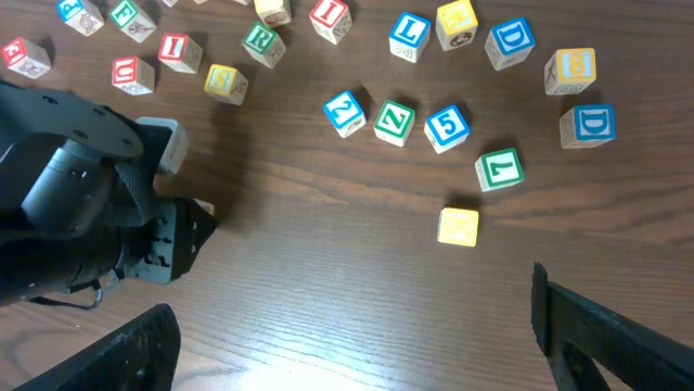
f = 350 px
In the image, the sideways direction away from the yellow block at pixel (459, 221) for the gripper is left.
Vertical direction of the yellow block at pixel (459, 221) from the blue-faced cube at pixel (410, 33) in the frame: down
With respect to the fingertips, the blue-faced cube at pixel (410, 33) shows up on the right side of the frame.
